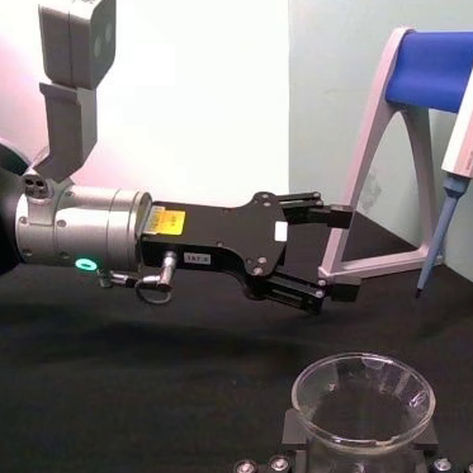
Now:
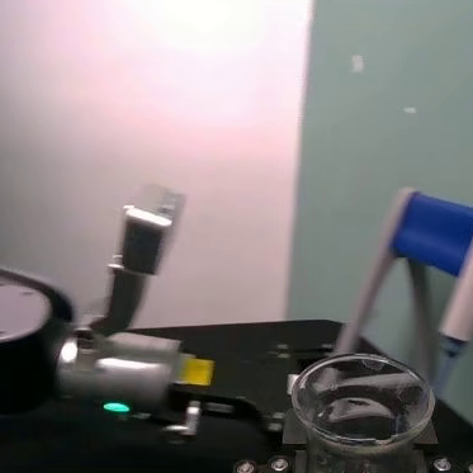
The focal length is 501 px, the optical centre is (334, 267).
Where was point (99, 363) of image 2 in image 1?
[57, 215]
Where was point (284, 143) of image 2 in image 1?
[268, 16]
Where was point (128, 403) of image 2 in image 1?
[97, 259]
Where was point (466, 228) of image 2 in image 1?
[467, 58]
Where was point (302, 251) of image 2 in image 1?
[298, 136]
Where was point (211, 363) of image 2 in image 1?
[183, 212]
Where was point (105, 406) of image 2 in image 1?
[76, 264]
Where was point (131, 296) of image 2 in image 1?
[72, 121]
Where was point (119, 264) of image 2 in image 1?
[46, 78]
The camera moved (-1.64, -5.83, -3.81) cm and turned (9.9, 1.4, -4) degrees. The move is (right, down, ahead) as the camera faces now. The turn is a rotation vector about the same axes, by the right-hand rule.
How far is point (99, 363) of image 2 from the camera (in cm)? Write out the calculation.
Match in image 1: (57, 215)
Lens distortion: small
With the camera's turn undone = (57, 215) rotated by (-9.9, -1.4, 4) degrees = (44, 282)
Shift in y = 282 − 363 = -81 px
Pixels from centre = 282 − 267 = 15 px
Depth = (focal length × move down − pixels from centre × move ahead) ÷ shift = (501 × (-5.83) − 15 × (-3.81)) ÷ (-81) = (-2920.83 − (-57.15)) ÷ (-81) = -2863.68 ÷ (-81) = 35.4 cm
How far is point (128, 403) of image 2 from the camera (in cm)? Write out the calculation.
Match in image 1: (97, 259)
Lens distortion: small
With the camera's turn undone = (97, 259) rotated by (-9.9, -1.4, 4) degrees = (78, 329)
Shift in y = 329 − 403 = -74 px
Pixels from centre = 329 − 267 = 62 px
Depth = (focal length × move down − pixels from centre × move ahead) ÷ shift = (501 × (-5.83) − 62 × (-3.81)) ÷ (-74) = (-2920.83 − (-236.22)) ÷ (-74) = -2684.61 ÷ (-74) = 36.3 cm
